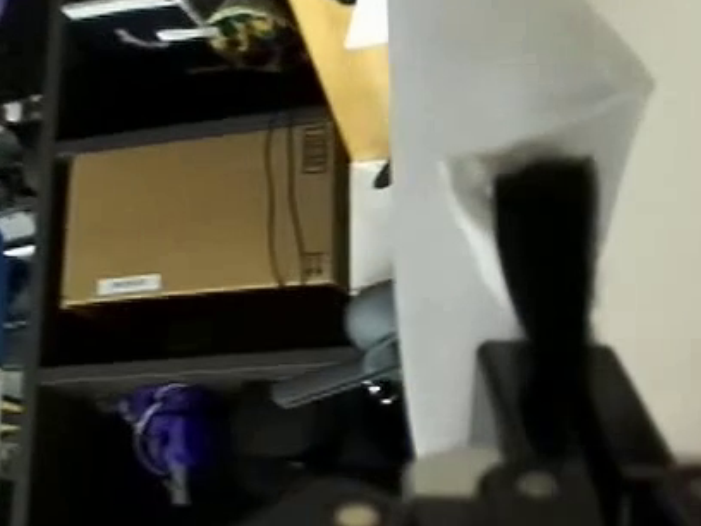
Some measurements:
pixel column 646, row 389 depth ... 6.5in
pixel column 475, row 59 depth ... 6.7in
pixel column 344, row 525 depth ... 4.5in
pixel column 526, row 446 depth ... 5.5in
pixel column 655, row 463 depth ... 5.3in
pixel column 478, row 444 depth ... 6.2in
